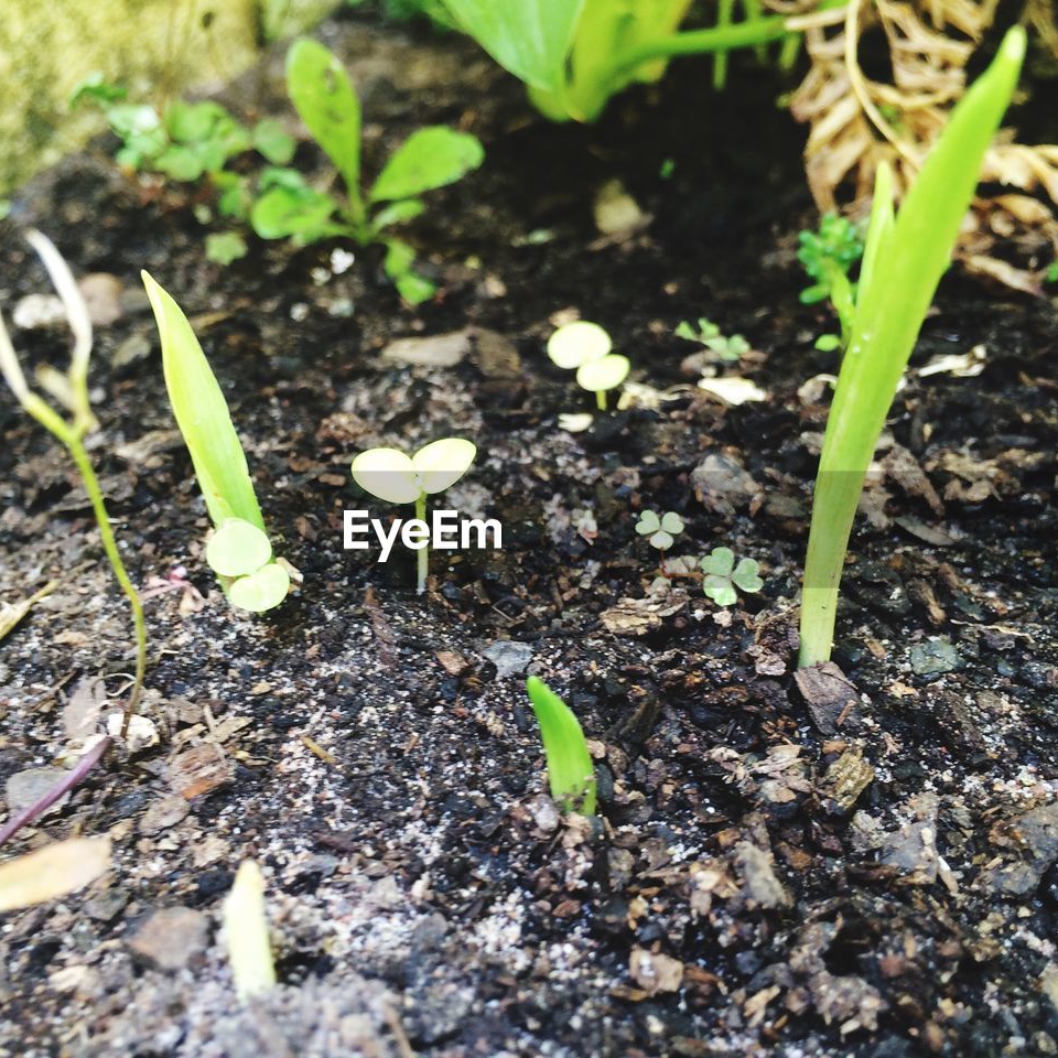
Measure longest side of the green seedling at (891, 326). (in cm) 9.4 centimetres
Across, is the green seedling at (891, 326) bigger than 1.9 centimetres? (yes/no) no
Range to the green seedling at (891, 326), in cm? 19.6 centimetres
what length is the plant stem at (117, 565)
(in cm) 4.5 centimetres
Checking: how far is the green seedling at (891, 326) from the plant stem at (117, 565), in cm? 12.0 centimetres
